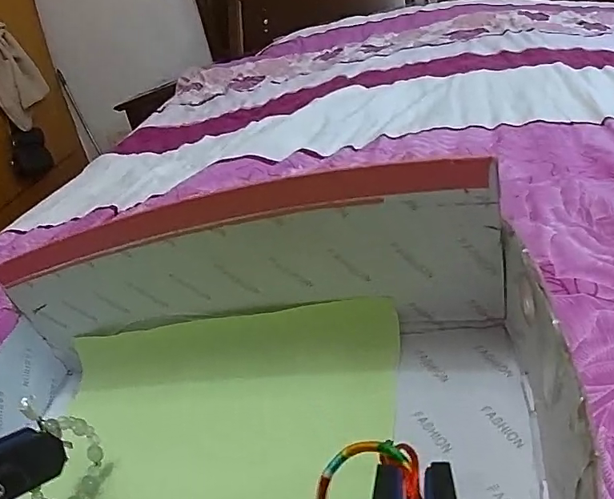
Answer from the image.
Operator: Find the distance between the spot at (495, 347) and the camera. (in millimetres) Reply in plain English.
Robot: The z-distance from the camera to the spot at (495, 347) is 193 millimetres.
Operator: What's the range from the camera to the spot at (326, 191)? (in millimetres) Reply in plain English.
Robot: From where the picture was taken, the spot at (326, 191) is about 180 millimetres away.
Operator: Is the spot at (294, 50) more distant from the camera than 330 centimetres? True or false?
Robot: false
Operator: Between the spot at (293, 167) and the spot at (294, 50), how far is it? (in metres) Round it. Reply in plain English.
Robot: The segment joining the spot at (294, 50) and the spot at (293, 167) has a length of 1.04 metres.
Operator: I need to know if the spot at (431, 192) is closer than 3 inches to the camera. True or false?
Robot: false
